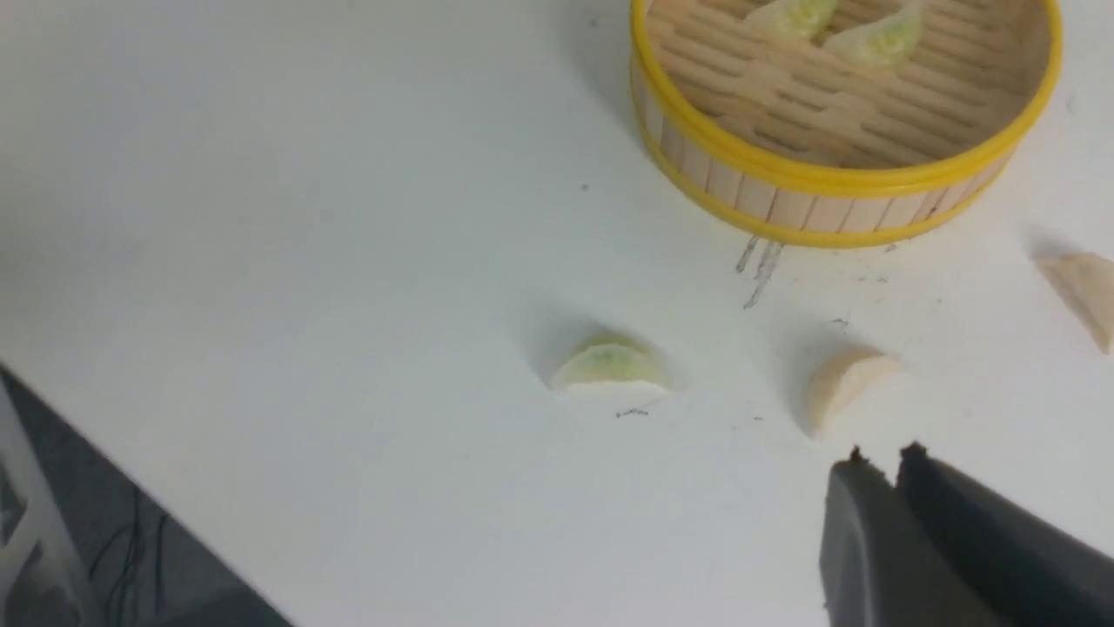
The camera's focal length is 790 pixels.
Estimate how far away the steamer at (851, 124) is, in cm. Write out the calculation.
Real span ≈ 19.8 cm
Opposite edges: (638, 124), (1034, 124)
Span in the image = 1034 - 638 = 396 px
Distance = focal length × real span / span in the image = 790 × 19.8 / 396 = 39.5 cm
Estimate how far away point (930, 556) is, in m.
0.090
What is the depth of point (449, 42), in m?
0.510
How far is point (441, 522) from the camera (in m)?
0.392
